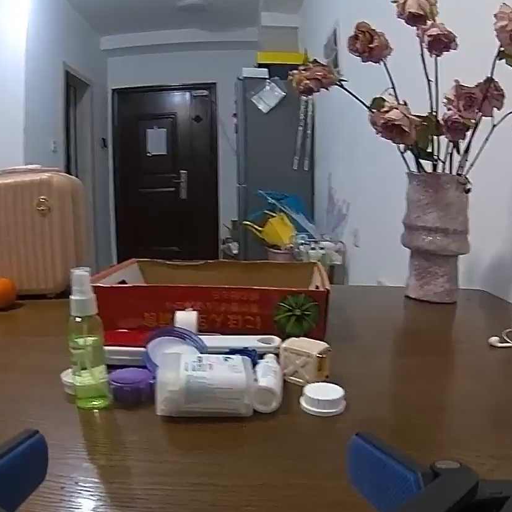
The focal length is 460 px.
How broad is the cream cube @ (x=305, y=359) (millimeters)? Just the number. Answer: 51
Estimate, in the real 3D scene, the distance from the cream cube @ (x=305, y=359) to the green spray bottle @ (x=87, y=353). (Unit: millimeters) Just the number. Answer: 211
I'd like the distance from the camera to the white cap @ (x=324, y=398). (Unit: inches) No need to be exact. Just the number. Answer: 16
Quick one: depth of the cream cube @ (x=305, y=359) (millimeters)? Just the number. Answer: 452
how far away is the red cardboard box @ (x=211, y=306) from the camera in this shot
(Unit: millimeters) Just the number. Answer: 588
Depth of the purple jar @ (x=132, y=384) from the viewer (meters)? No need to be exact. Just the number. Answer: 0.43
